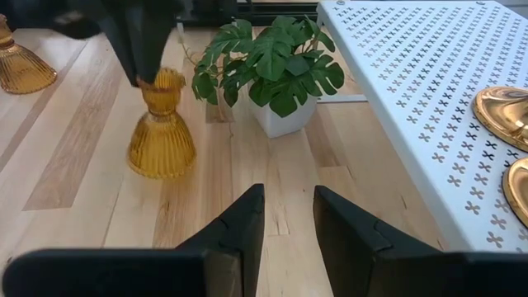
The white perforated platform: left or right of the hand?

Right

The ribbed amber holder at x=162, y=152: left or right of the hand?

Left

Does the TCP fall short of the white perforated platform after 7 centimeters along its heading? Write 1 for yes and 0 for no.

1

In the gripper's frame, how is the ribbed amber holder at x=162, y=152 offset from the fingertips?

Left: 11.6 centimeters, then down: 4.3 centimeters, then forward: 16.3 centimeters

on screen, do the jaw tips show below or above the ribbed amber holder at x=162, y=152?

Below

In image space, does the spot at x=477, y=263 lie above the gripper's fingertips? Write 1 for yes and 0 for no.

0

